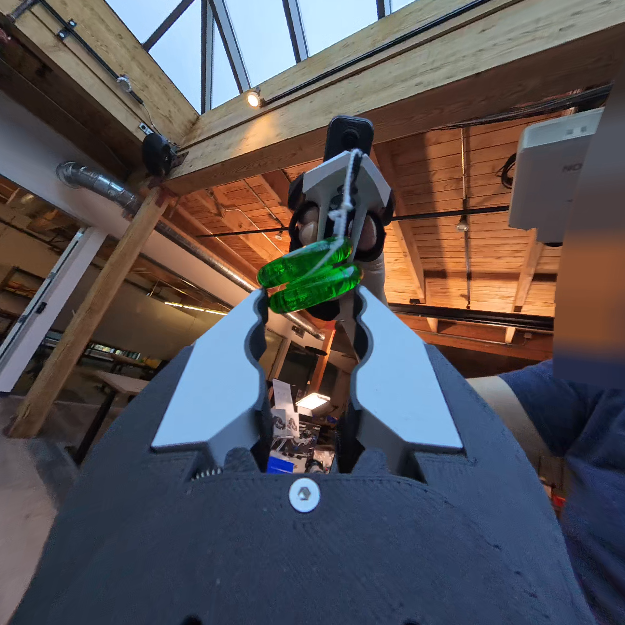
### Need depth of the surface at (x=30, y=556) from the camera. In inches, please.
52.9 in

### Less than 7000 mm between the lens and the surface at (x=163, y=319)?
Yes

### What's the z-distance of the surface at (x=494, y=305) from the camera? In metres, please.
4.259 m

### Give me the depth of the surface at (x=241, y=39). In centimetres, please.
284.5 cm

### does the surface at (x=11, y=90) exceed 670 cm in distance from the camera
No

